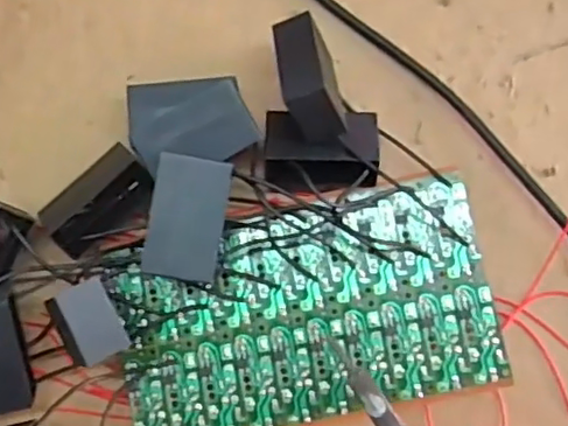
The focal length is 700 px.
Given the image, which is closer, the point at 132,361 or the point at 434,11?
the point at 132,361

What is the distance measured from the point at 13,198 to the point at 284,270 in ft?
0.417

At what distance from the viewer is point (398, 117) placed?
1.046 ft

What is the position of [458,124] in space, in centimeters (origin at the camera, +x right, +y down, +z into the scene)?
(7.9, -4.0, 31.6)

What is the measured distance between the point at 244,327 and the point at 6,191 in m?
0.125

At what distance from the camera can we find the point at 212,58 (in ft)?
1.068

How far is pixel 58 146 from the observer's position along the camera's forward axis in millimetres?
317

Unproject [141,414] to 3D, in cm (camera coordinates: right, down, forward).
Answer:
(-6.0, 8.5, 29.2)

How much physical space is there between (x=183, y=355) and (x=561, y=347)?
0.163 m

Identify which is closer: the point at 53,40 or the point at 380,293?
the point at 380,293

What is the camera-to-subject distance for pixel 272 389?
29.2 cm

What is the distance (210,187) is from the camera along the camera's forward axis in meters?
0.269

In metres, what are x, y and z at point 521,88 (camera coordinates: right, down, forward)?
(0.108, -0.057, 0.320)

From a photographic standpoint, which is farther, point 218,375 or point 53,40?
point 53,40

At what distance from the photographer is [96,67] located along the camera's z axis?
0.323 metres

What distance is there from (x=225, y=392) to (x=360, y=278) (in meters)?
0.075

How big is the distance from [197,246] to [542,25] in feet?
0.620

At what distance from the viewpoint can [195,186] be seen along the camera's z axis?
26.9 cm

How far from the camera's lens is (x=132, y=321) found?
296 mm

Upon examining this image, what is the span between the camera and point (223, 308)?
0.298 metres

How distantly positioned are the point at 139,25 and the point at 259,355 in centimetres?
16.4
